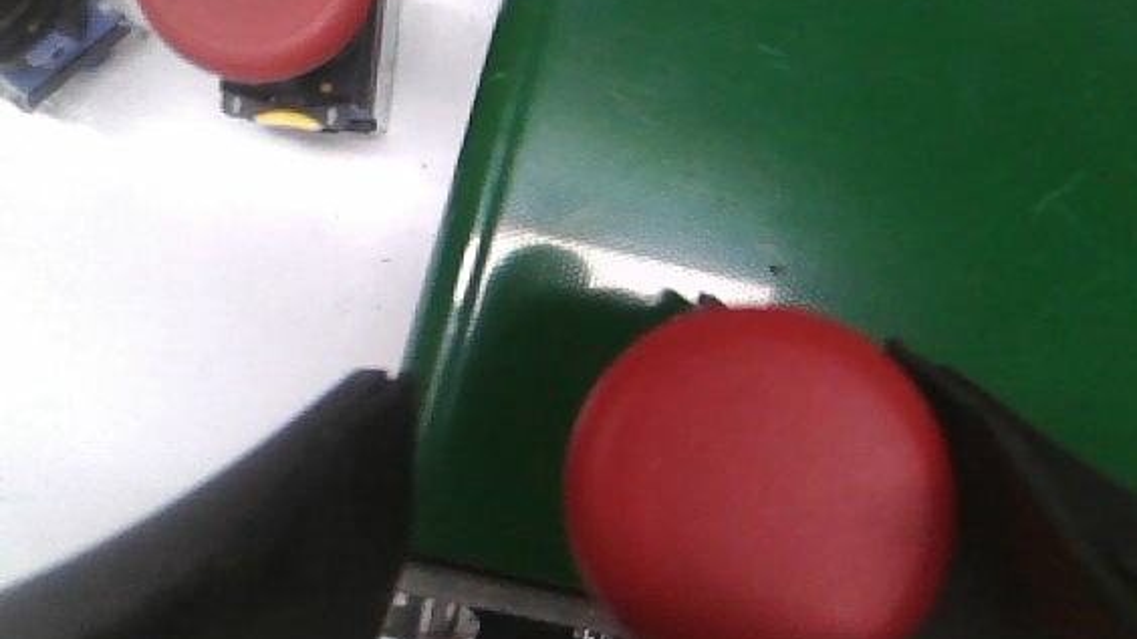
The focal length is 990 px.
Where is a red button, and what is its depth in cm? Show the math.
Pixel: (759, 484)
Edge pixels: (567, 502), (954, 502)
Span in pixels = 954 - 567 = 387 px
True span ≈ 3.9 cm
Distance = focal length · true span / span in pixels = 990 · 3.9 / 387 = 10.0 cm
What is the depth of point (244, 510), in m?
0.082
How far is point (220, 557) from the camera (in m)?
0.075
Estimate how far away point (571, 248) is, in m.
0.170
